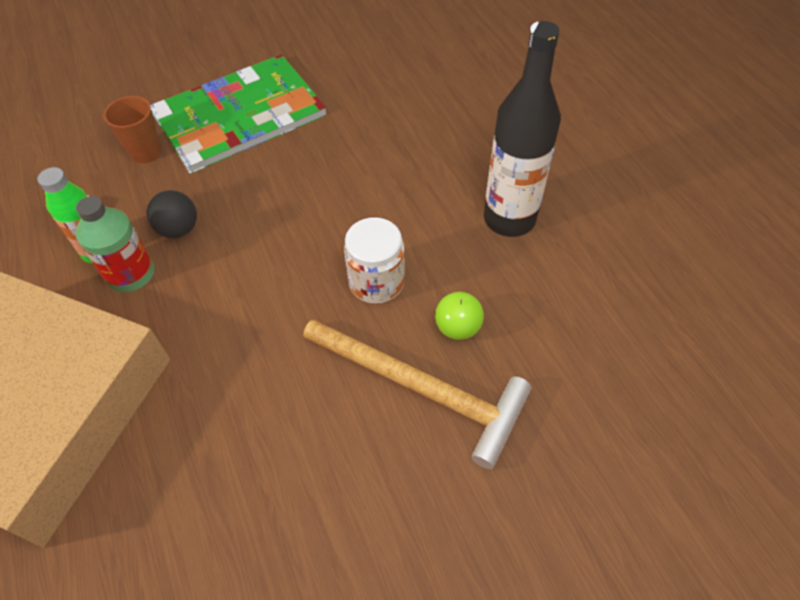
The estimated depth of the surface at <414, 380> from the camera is 30.6 in.
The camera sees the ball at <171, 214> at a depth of 34.7 in.
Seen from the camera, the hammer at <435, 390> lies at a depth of 30.3 in.
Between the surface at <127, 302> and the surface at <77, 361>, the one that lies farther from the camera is the surface at <127, 302>.
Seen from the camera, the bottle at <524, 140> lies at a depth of 30.4 in.
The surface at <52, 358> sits 29.2 in from the camera.
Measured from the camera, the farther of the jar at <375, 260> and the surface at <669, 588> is the jar at <375, 260>.
